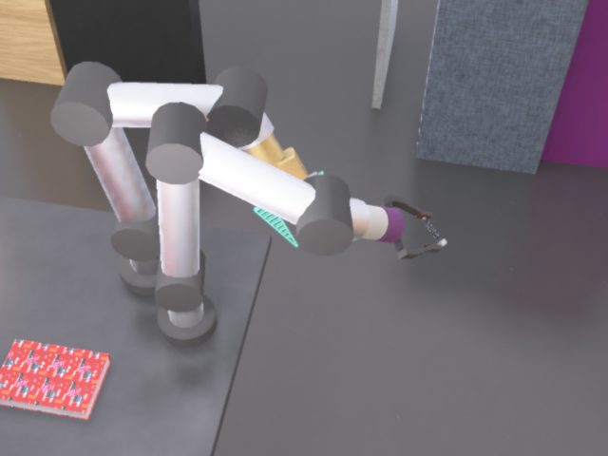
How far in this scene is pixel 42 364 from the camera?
1.634 m

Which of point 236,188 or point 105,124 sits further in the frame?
point 105,124

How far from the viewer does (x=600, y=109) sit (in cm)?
303.1

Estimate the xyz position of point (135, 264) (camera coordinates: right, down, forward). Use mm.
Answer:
(-354, 77, 1754)

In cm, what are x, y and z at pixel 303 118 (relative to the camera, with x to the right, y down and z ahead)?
(-0.2, -44.7, 340.7)

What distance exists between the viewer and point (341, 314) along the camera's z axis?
9.058ft

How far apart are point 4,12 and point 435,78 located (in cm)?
170.8

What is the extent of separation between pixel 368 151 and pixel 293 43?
762 millimetres

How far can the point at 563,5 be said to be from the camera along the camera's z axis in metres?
2.656

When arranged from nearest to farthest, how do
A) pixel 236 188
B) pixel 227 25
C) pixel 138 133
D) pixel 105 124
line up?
pixel 236 188 < pixel 105 124 < pixel 138 133 < pixel 227 25

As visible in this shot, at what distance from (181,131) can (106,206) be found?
1.843 m

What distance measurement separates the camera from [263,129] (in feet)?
5.068

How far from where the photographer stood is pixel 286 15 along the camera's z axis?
388.2 cm

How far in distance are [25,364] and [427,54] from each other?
100.52 inches

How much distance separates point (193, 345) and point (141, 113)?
495 millimetres

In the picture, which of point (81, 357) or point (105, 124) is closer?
point (105, 124)

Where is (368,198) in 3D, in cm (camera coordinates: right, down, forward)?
(23.9, -11.2, 311.5)

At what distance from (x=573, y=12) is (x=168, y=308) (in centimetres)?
175.9

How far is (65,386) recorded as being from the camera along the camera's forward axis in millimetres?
1603

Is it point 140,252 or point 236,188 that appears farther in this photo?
point 140,252

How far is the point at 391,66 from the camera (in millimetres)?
3637

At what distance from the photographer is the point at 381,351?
266.9 cm

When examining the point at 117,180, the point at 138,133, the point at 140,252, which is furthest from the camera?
the point at 138,133
